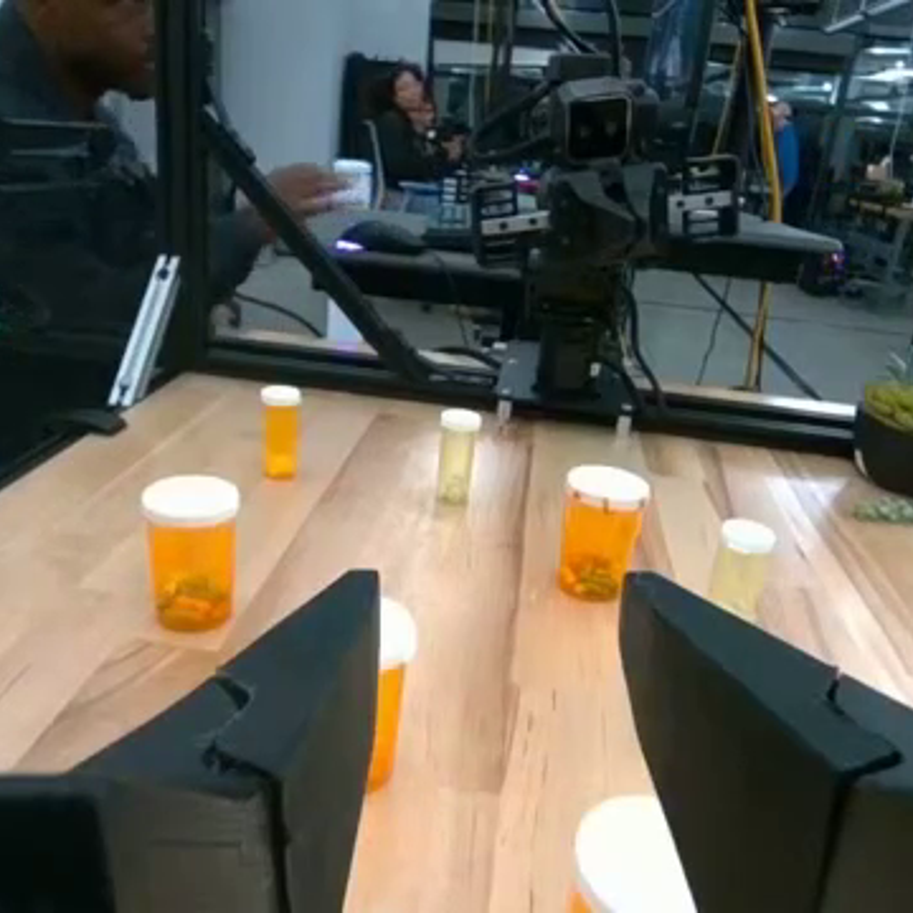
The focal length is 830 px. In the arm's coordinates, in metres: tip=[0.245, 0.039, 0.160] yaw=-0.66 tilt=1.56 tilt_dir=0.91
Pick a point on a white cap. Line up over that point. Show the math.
White cap: pixel (188, 503)
Where the gripper would land: below the image
Offset right in the image ≈ -0.116 m
Offset up in the image ≈ 0.253 m
Image right, in the arm's axes = (cos(yaw), sin(yaw)) = (cos(-0.66), sin(-0.66)) = (0.790, -0.613)
Image up, in the arm's axes = (-sin(yaw), cos(yaw)) = (0.613, 0.790)
Move = offset right × image right + offset up × image up = -0.116 × (0.790, -0.613) + 0.253 × (0.613, 0.790) = (0.063, 0.271) m
Target = tip + move = (0.245, 0.039) + (0.063, 0.271) = (0.308, 0.310) m
Length of the move = √(0.063² + 0.271²) = 0.278 m
Already lined up (within 0.02 m)? 0.278 ≥ 0.02, so no
